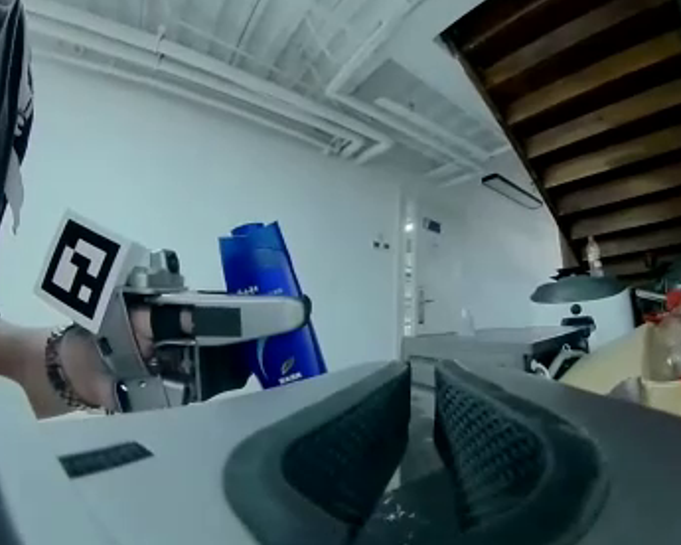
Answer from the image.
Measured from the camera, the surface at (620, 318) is 0.99 metres away.
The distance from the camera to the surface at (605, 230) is 1.61 metres.
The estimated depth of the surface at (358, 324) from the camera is 2.53 metres.
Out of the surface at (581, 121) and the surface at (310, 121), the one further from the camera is the surface at (310, 121).
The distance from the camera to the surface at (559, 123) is 1.35 metres.
